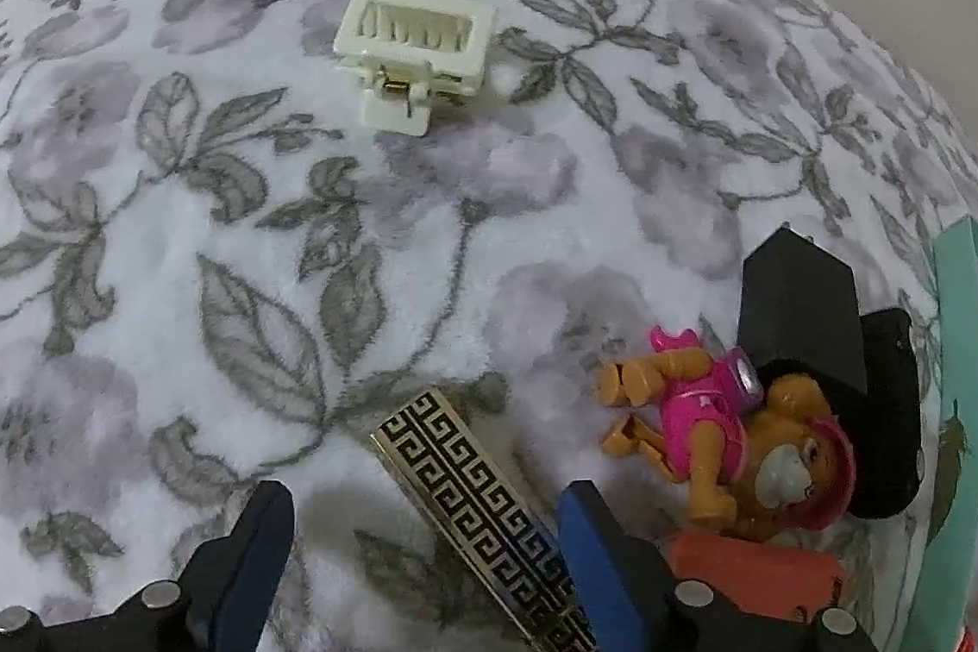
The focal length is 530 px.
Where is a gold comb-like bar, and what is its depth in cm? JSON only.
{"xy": [425, 446], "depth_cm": 12.3}
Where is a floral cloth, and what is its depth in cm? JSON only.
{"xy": [80, 255], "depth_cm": 14.6}
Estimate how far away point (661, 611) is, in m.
0.070
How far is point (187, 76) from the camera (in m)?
0.171
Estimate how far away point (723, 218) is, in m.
0.166
